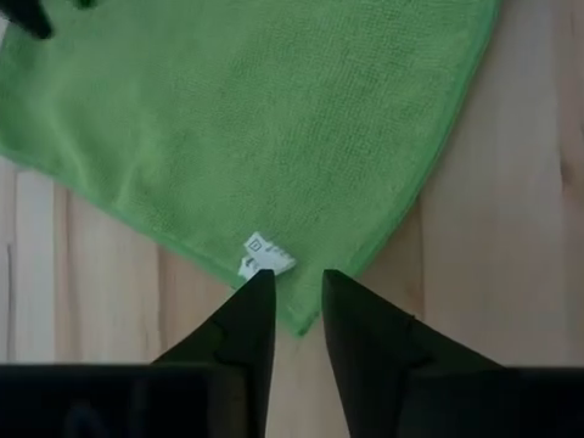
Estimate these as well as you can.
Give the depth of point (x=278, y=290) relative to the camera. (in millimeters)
about 180 millimeters

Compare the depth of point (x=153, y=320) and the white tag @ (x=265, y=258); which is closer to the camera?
the white tag @ (x=265, y=258)

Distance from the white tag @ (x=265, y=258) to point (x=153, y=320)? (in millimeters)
about 85 millimeters

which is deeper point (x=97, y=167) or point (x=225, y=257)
point (x=97, y=167)

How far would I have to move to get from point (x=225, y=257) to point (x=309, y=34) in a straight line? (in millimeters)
about 112 millimeters

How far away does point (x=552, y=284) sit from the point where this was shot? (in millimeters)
about 146 millimeters

